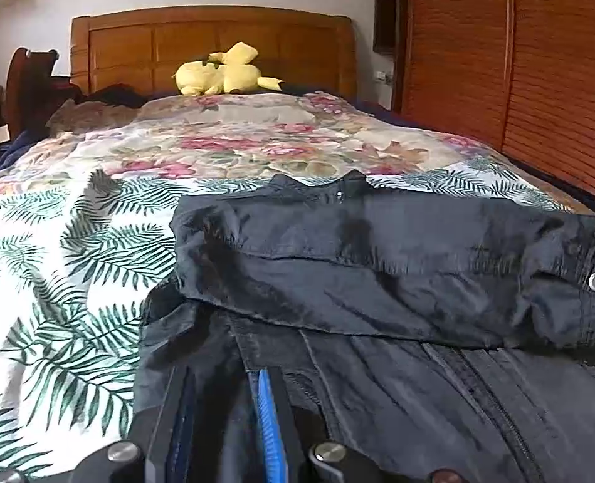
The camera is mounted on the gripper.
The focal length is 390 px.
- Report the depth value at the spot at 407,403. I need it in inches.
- 8.9 inches.
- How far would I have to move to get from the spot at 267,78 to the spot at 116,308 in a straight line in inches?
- 60.2 inches.
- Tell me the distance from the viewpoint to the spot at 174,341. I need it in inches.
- 10.6 inches.
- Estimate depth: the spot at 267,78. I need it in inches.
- 64.1 inches.
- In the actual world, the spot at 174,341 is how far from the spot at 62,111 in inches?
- 55.2 inches.
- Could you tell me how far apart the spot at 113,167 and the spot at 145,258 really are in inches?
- 17.3 inches.
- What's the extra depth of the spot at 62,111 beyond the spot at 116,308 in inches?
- 36.1 inches.
